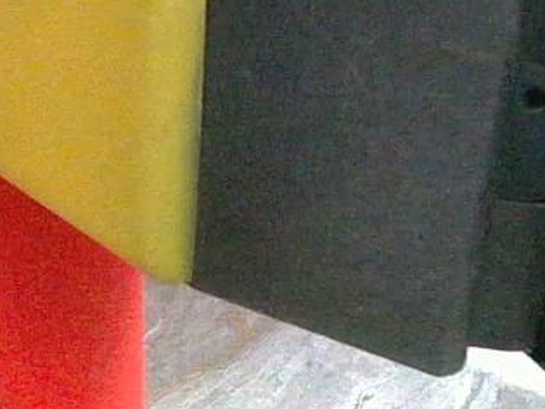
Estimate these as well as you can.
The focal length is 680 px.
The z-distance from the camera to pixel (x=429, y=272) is 6.4cm.
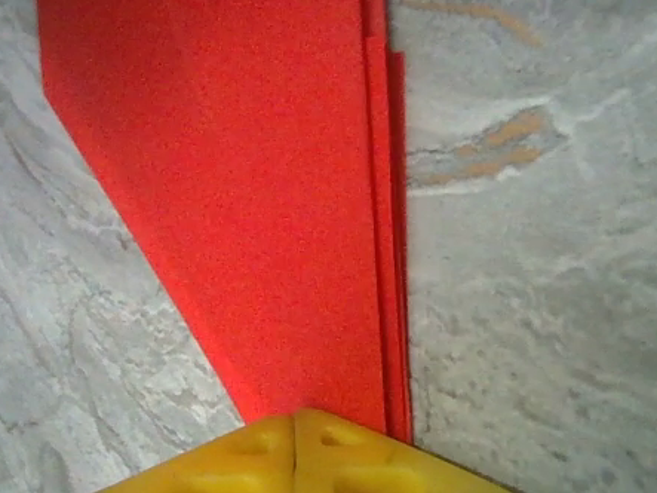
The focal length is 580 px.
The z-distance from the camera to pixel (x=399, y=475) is 7.3cm.
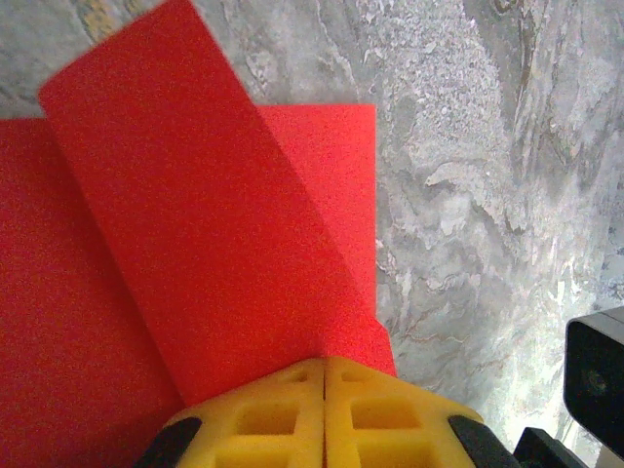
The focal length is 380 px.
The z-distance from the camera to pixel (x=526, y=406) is 29.3cm.
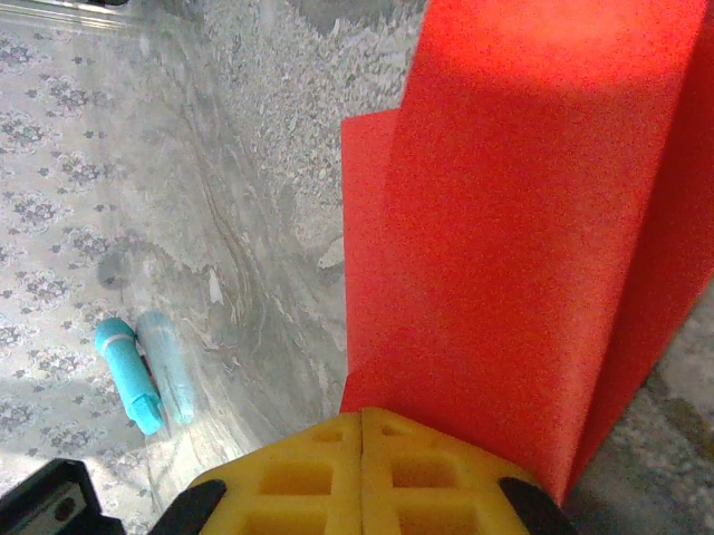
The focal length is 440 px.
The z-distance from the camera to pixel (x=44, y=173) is 63.0cm.
